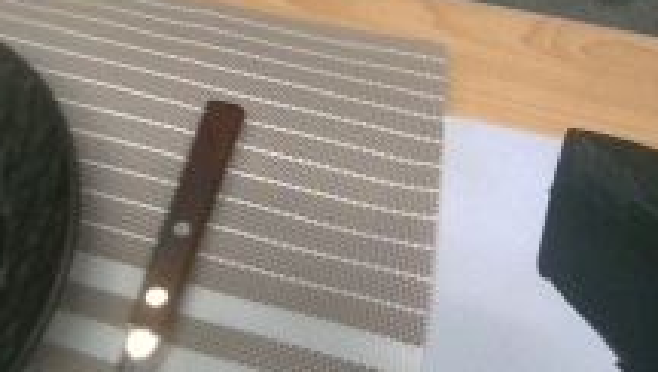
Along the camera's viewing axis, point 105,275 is 23.0 cm out.
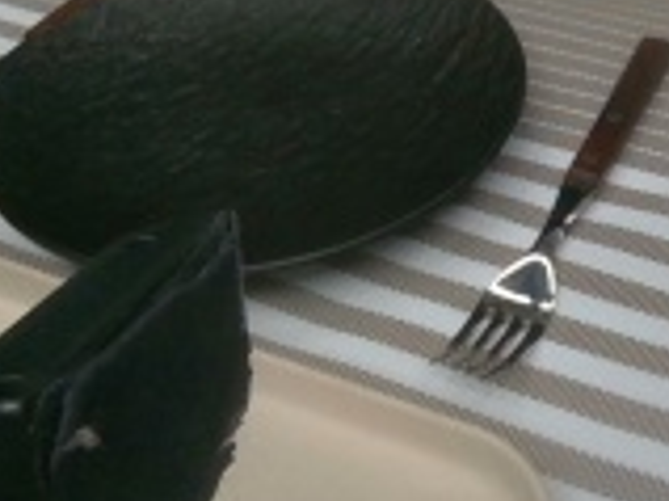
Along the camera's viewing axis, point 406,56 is 38.5 cm out.
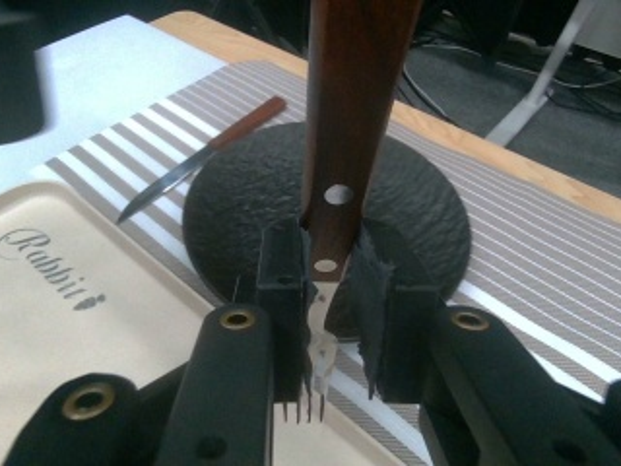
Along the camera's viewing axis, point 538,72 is 176.4 cm out.
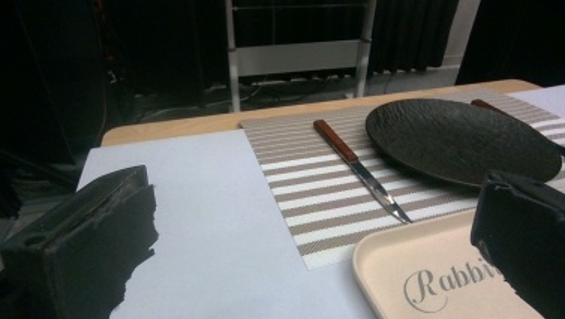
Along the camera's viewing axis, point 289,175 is 35.0 cm out.
